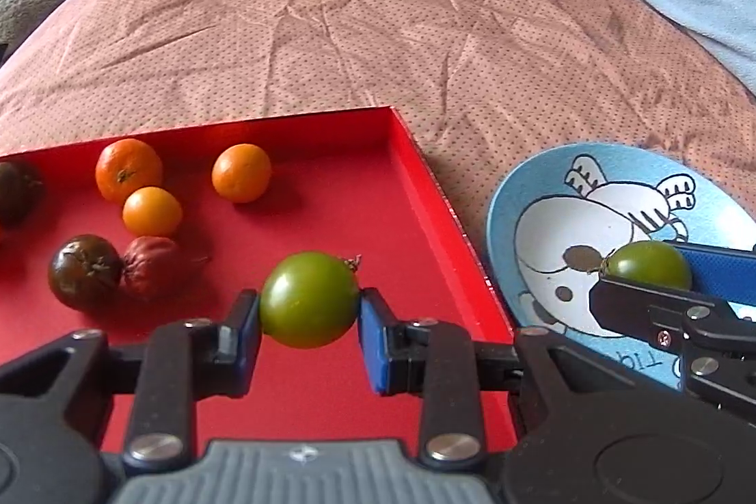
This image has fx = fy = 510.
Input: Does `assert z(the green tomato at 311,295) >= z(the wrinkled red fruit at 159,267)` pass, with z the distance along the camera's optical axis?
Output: no
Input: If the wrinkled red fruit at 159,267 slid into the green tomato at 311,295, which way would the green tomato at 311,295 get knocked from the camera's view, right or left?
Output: right
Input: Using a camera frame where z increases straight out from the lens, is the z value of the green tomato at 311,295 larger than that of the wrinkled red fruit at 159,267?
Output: no
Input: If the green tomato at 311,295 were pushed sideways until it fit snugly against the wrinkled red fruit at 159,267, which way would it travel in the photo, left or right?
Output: left
